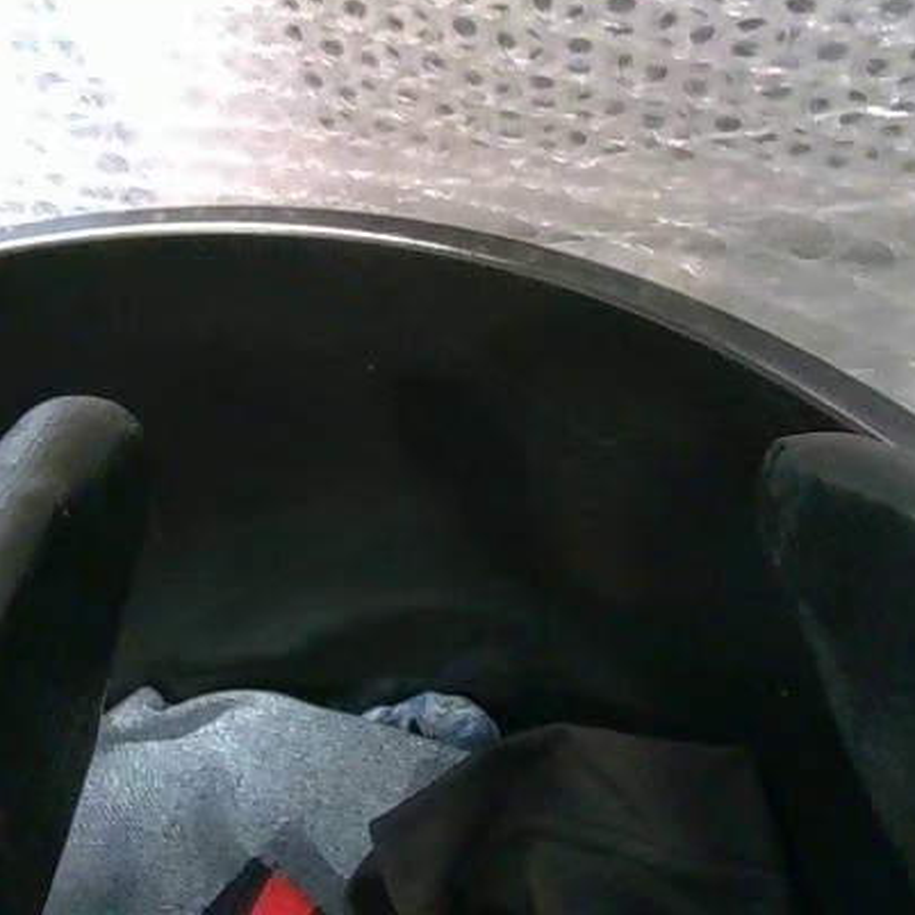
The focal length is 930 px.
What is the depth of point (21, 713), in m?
0.066
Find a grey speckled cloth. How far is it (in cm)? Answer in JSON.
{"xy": [221, 779], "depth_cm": 27.6}
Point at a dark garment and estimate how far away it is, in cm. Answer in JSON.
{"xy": [567, 818], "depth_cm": 22.2}
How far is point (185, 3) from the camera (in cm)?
17.0
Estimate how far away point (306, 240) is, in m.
0.196
